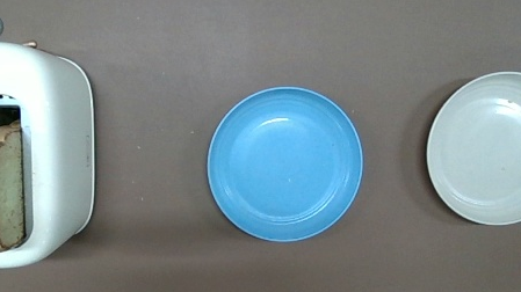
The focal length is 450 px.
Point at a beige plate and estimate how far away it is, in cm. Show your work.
Pixel: (500, 148)
Opposite edges: (499, 72), (499, 225)
Span in the image = 225 − 72 = 153 px
Physical span ≈ 20.0 cm
Distance = focal length × physical span ÷ span in the image = 450 × 20.0 ÷ 153 = 58.8 cm
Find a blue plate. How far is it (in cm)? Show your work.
Pixel: (286, 162)
Opposite edges: (207, 164), (362, 164)
Span in the image = 362 − 207 = 155 px
Physical span ≈ 20.1 cm
Distance = focal length × physical span ÷ span in the image = 450 × 20.1 ÷ 155 = 58.4 cm
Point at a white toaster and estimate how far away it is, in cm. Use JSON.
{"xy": [56, 153], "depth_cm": 44.2}
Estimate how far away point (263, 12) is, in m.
0.575
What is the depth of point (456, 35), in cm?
58.1
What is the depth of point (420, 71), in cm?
58.5
